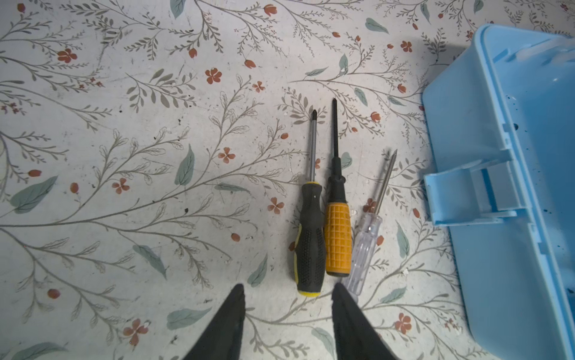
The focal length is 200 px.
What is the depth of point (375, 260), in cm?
18.5
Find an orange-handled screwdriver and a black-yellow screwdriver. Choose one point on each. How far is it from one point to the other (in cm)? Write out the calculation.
Orange-handled screwdriver: pixel (338, 223), depth ≈ 16.7 cm
Black-yellow screwdriver: pixel (310, 243), depth ≈ 15.7 cm
Difference in the image plane ≈ 2.7 cm
Depth difference = 16.7 − 15.7 = 1.0 cm
Straight-line distance = √(difference in the image plane² + depth difference²) = √(2.7² + 1.0²) = 2.9 cm
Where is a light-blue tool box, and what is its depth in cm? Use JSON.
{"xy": [500, 100], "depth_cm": 15.4}
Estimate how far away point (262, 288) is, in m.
0.17
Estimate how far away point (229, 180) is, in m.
0.18
